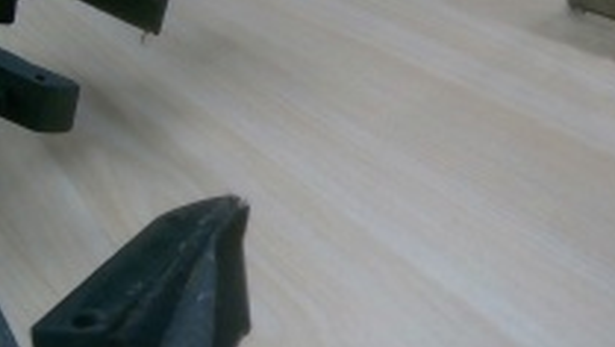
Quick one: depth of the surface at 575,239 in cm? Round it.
19 cm
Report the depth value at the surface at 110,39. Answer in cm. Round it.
41 cm
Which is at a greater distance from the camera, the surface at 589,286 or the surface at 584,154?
The surface at 584,154
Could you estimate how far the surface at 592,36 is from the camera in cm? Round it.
27 cm
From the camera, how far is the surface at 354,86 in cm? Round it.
29 cm
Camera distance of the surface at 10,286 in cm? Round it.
26 cm
